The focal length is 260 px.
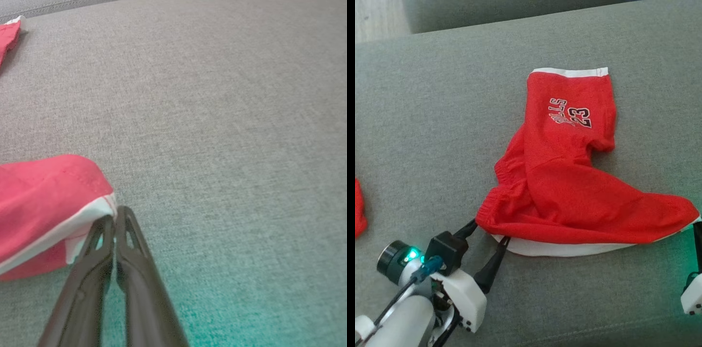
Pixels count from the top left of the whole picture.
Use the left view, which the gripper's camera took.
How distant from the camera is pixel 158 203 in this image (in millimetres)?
124

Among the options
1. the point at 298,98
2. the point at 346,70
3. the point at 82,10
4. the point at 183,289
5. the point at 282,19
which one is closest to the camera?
the point at 183,289

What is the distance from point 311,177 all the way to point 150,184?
7.6 centimetres

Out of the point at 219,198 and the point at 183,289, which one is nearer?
the point at 183,289

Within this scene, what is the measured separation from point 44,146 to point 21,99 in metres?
0.053

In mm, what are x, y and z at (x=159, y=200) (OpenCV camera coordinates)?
(-6, 13, 125)

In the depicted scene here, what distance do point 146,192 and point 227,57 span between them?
132mm

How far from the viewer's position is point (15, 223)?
8.4 centimetres

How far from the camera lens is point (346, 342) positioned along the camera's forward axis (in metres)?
0.100

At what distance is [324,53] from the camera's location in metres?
0.218

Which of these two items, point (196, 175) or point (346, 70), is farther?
point (346, 70)

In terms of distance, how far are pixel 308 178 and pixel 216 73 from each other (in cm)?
9.3

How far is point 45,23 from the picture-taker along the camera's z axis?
0.270 metres

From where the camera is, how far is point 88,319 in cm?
5.8

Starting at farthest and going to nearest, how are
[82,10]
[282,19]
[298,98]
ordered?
[82,10]
[282,19]
[298,98]

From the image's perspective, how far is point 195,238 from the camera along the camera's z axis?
11.6 cm

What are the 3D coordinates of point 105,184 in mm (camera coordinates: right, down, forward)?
(-26, 4, 101)

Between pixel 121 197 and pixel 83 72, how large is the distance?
4.56 inches

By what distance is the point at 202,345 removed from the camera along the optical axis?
93mm

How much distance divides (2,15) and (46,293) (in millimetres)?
592

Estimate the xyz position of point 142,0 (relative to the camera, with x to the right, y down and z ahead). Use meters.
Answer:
(-0.037, -0.208, 0.329)

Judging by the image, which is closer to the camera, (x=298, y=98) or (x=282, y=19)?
(x=298, y=98)

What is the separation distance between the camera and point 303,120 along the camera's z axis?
6.55 inches
